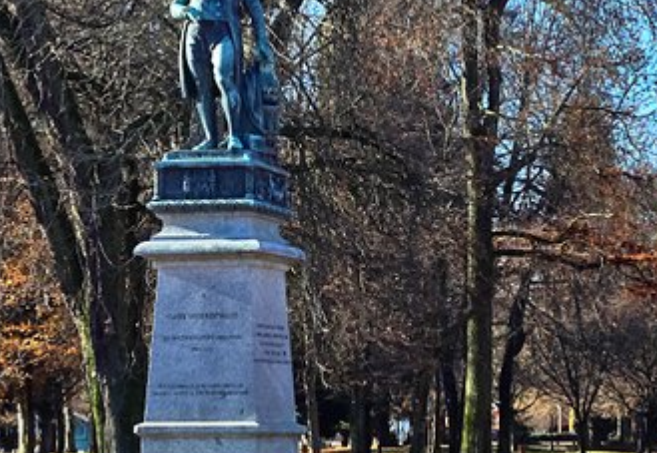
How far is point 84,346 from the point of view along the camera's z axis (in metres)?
28.2

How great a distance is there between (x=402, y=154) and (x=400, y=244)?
2253 mm

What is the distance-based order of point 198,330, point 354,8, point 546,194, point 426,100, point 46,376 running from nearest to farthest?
point 198,330, point 354,8, point 426,100, point 546,194, point 46,376

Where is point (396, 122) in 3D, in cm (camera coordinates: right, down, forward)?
(102, -156, 2778)

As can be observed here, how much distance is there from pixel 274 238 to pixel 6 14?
9560 mm

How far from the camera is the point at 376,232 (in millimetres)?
28015

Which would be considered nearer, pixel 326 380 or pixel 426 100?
pixel 426 100

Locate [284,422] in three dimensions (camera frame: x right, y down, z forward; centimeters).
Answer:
(-39, 174, 1645)

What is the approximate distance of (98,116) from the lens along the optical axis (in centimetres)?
2604

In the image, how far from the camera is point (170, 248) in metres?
16.2

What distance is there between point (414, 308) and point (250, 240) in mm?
24528

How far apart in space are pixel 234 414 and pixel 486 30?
17.8 m

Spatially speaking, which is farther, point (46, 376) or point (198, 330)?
point (46, 376)

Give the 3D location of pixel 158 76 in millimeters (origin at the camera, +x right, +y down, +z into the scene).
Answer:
(-2144, -1895, 23549)

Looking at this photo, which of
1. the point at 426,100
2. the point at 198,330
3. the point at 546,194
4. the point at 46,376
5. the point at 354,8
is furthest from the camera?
the point at 46,376

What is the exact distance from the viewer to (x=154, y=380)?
641 inches

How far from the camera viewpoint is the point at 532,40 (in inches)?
1294

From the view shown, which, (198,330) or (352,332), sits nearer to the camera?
(198,330)

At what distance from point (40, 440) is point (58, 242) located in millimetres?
52329

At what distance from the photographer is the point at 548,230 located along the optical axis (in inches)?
1510

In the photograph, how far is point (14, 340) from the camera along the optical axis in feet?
155

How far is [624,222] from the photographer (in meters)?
39.2

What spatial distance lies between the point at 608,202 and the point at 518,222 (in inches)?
85.4
